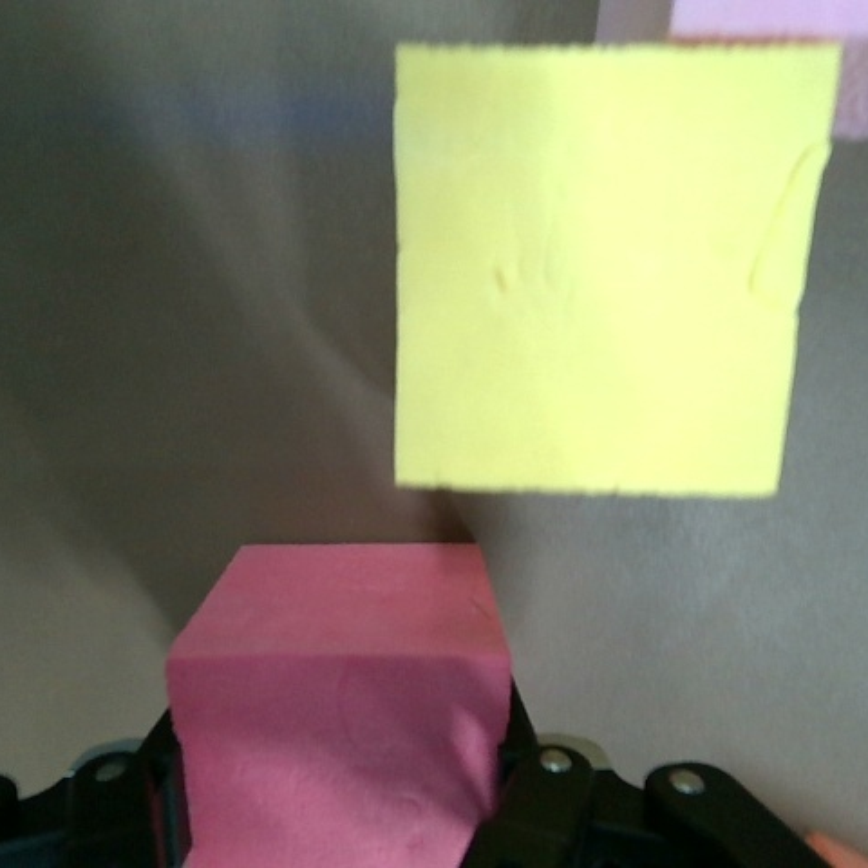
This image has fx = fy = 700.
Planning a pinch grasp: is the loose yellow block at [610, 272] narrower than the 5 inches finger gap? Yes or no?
yes
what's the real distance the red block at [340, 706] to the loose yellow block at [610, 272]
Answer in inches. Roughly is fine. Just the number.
3
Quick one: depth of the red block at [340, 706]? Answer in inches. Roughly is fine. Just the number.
4
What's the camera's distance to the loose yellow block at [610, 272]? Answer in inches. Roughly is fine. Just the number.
4
